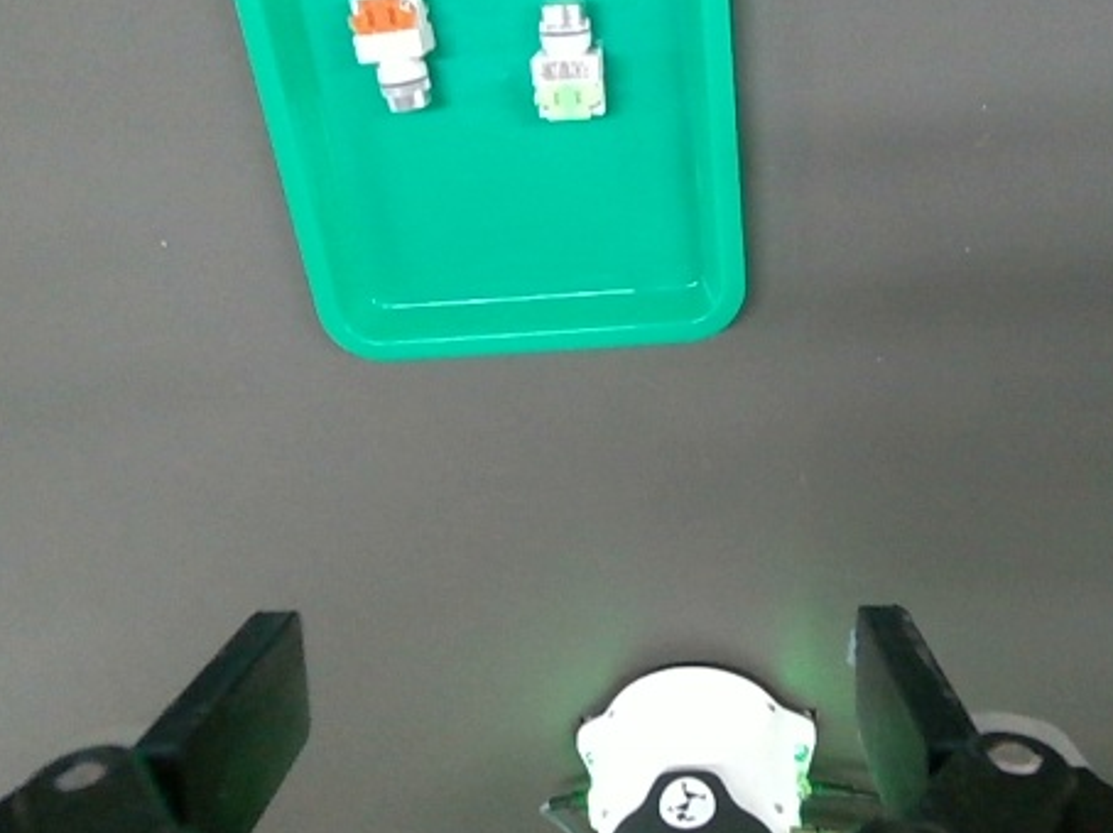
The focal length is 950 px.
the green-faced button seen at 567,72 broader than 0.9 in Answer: Yep
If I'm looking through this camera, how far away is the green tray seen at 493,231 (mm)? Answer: 588 mm
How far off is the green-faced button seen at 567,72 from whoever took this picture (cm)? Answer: 51.7 cm
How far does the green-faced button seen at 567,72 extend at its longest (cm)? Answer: 6.4 cm
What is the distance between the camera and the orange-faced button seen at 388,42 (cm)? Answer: 51.6 cm
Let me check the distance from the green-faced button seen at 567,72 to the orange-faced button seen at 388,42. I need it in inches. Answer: 3.9 in
